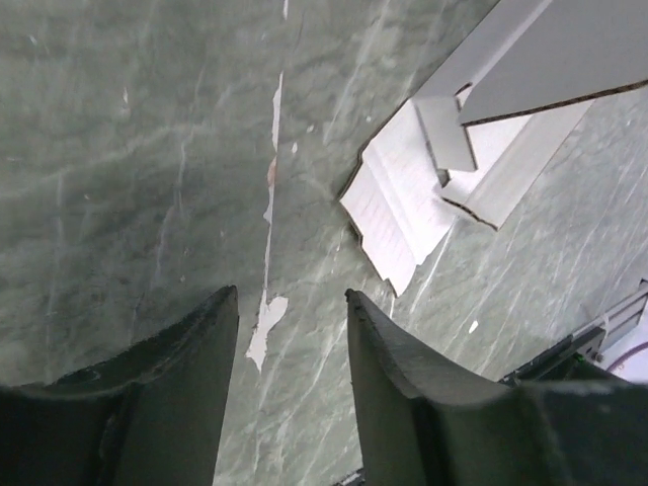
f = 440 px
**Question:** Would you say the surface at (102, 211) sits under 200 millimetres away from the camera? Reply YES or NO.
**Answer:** YES

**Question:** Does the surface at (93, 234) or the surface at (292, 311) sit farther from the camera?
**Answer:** The surface at (292, 311)

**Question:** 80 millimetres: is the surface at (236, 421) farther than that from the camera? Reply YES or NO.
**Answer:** YES

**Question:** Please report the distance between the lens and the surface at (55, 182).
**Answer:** 110 millimetres

